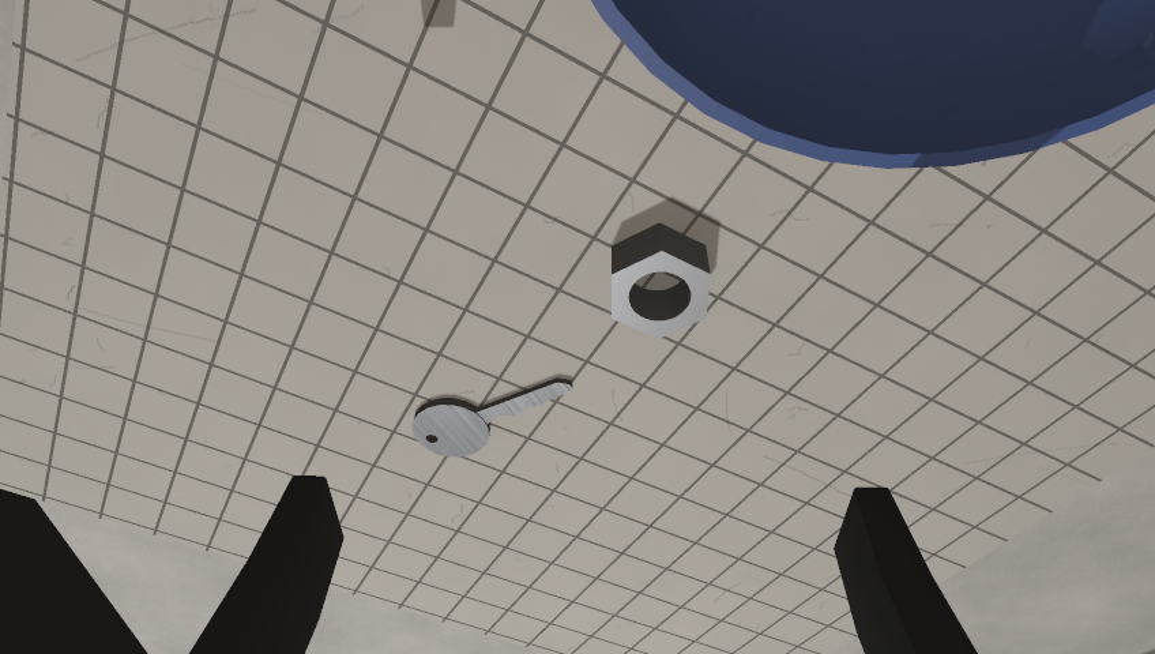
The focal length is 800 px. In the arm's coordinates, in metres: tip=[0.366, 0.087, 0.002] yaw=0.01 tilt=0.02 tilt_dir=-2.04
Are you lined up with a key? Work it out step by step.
Key: at (471, 421)
Where the gripper would land: (596, 223)
Gap right in the image: about -0.040 m
Gap up in the image: about -0.075 m
Image right, in the arm's axes = (cos(yaw), sin(yaw)) = (cos(0.01), sin(0.01)) = (1.000, 0.010)
Image up, in the arm's axes = (-sin(yaw), cos(yaw)) = (-0.010, 1.000)
Move = gap right * image right + gap up * image up = -0.040 * (1.000, 0.010) + (-0.075) * (-0.010, 1.000) = (-0.039, -0.075) m
New position = tip + move = (0.366, 0.087) + (-0.039, -0.075) = (0.327, 0.012) m
Distance to move = sqrt((-0.039)^2 + (-0.075)^2) = 0.085 m
Lined up (within 0.02 m)? 0.085 >= 0.02, so no
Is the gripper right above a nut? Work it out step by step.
Nut: at (666, 303)
Where the gripper would land: (596, 223)
Gap right in the image: about 0.020 m
Gap up in the image: about -0.021 m
Image right, in the arm's axes = (cos(yaw), sin(yaw)) = (cos(0.01), sin(0.01)) = (1.000, 0.010)
Image up, in the arm's axes = (-sin(yaw), cos(yaw)) = (-0.010, 1.000)
Move = gap right * image right + gap up * image up = 0.020 * (1.000, 0.010) + (-0.021) * (-0.010, 1.000) = (0.020, -0.021) m
New position = tip + move = (0.366, 0.087) + (0.020, -0.021) = (0.386, 0.066) m
Distance to move = sqrt(0.020^2 + (-0.021)^2) = 0.029 m
Lined up (within 0.02 m)? 0.029 >= 0.02, so no
